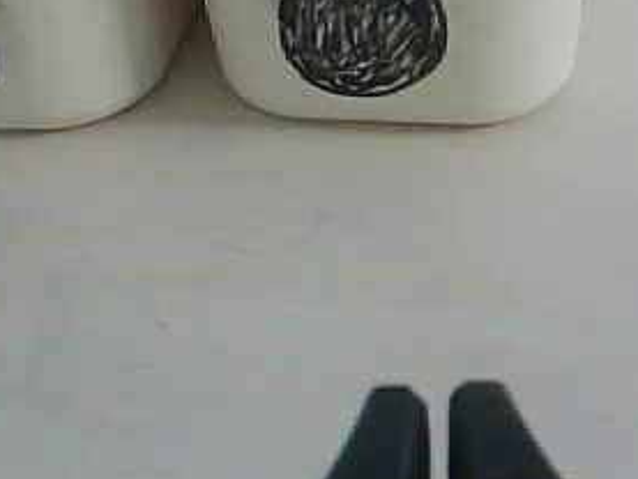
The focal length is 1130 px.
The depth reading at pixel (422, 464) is 9.8 cm.
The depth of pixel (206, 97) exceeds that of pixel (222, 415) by 14.8 cm.
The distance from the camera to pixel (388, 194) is 44.4 cm.
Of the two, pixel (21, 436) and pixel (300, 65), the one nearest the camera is pixel (21, 436).
